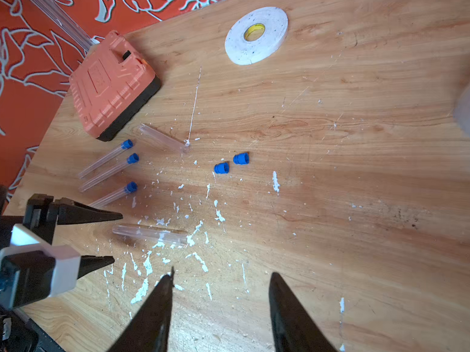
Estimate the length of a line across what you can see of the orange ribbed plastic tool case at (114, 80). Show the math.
True size ≈ 18.9 cm
Edge pixels: (79, 119), (140, 54)
Apparent size = √((140 - 79)² + (119 - 54)²) = 89 px
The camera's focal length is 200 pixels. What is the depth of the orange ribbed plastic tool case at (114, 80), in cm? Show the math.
Depth = focal length × true size / apparent size = 200 × 18.9 / 89 = 42.5 cm
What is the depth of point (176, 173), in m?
0.354
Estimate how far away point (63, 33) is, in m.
0.717
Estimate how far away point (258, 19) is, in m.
0.399
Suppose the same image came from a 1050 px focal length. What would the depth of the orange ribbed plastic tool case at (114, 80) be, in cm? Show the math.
Depth = focal length × true size / apparent size = 1050 × 18.9 / 89 = 223.0 cm
